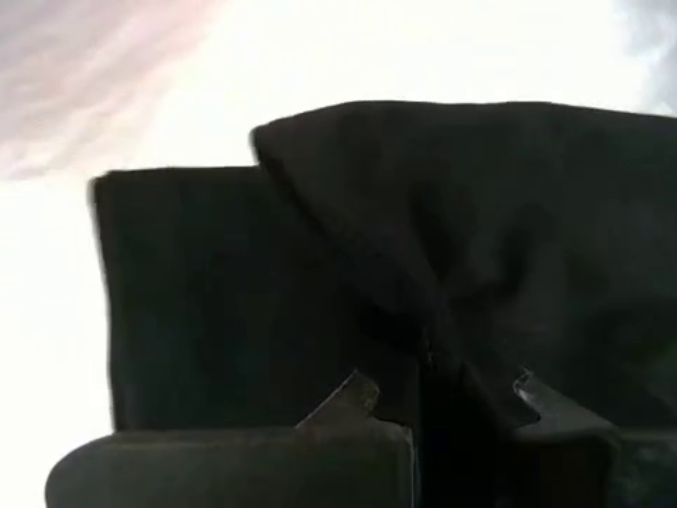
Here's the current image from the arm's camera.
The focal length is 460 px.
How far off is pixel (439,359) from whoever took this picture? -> About 8.5 centimeters.
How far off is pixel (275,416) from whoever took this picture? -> About 13.2 centimeters.
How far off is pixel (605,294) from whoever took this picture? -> About 13.3 centimeters.
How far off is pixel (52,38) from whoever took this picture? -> About 14.1 centimeters.
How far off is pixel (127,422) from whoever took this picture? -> About 13.6 centimeters.
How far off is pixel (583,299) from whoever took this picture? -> About 13.2 centimeters.
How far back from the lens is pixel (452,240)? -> About 13.0 centimeters.
